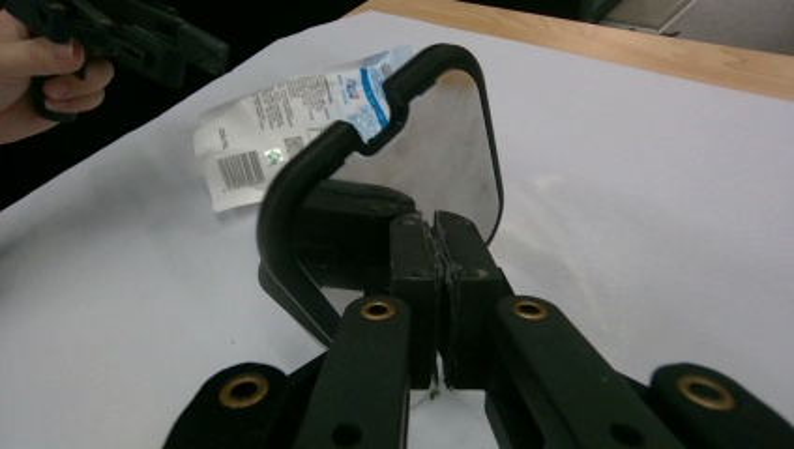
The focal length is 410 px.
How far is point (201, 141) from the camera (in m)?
0.328
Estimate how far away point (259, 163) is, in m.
0.324
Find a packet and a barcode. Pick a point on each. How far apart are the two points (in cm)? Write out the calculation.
Packet: pixel (257, 130), depth ≈ 33.1 cm
Barcode: pixel (240, 169), depth ≈ 32.3 cm
Offset in the image plane ≈ 3.5 cm
Depth offset = 33.1 - 32.3 = 0.8 cm
Distance = sqrt(offset in the image plane^2 + depth offset^2) = sqrt(3.5^2 + 0.8^2) = 3.6 cm
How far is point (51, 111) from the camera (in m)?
0.299
